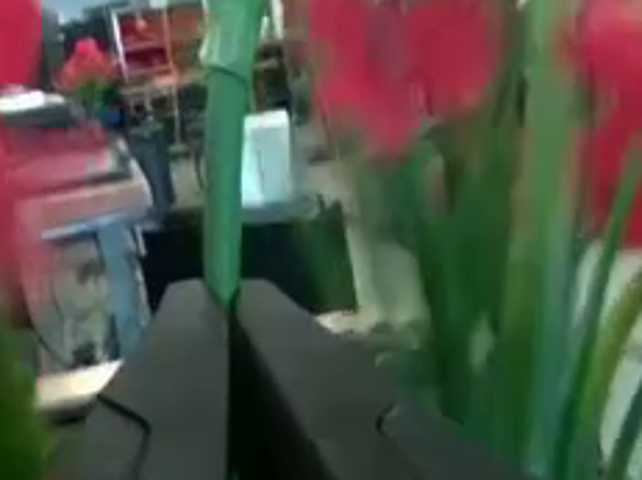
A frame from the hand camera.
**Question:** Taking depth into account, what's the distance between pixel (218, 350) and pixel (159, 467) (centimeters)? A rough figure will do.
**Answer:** 2 cm

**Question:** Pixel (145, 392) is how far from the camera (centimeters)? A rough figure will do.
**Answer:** 7 cm

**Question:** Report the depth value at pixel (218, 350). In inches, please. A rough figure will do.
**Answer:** 3 in

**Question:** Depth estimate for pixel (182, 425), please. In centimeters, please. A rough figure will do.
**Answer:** 7 cm

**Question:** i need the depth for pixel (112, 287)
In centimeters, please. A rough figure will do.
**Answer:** 198 cm

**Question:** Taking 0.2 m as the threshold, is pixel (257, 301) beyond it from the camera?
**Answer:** no

